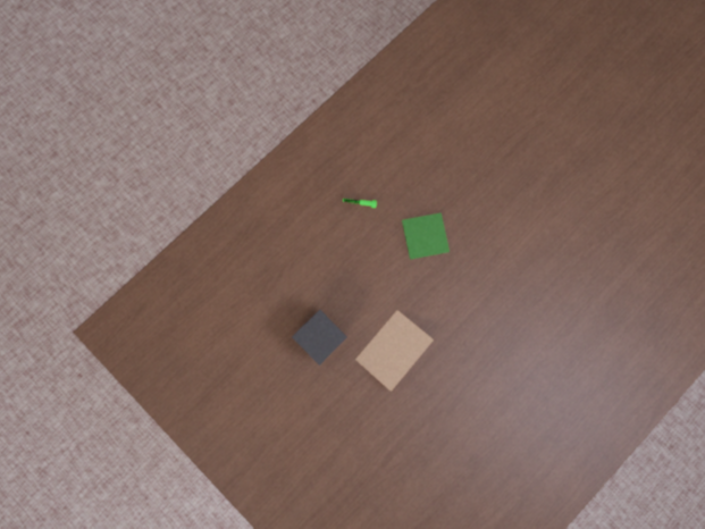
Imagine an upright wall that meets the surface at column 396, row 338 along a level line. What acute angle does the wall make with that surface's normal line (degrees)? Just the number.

16

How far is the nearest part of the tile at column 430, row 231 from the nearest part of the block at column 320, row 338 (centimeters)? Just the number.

12.5

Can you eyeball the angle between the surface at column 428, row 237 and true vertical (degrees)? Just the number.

90

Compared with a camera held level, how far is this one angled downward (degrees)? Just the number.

83

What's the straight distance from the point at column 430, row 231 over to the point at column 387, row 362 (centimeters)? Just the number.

17.4

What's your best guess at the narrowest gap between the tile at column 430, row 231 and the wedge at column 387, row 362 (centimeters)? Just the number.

6.6

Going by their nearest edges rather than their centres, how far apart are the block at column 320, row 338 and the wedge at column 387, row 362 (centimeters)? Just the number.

2.8

